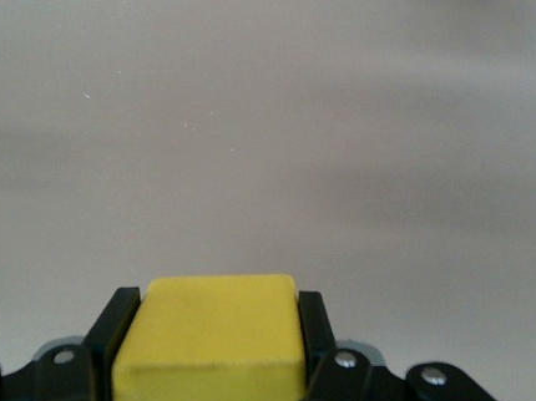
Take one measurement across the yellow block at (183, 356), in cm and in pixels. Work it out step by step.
True size ≈ 4.7 cm
Endpoints: (117, 356), (303, 356)
Size in the image = 303 - 117 = 186 px
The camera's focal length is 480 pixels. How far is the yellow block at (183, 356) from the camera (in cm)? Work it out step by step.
Distance from the camera = focal length · true size / size in the image = 480 · 4.7 / 186 = 12.1 cm
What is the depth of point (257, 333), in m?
0.129
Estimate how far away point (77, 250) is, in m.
0.529
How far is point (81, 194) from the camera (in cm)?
50.8
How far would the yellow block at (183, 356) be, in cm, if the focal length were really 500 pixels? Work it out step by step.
Distance from the camera = focal length · true size / size in the image = 500 · 4.7 / 186 = 12.6 cm
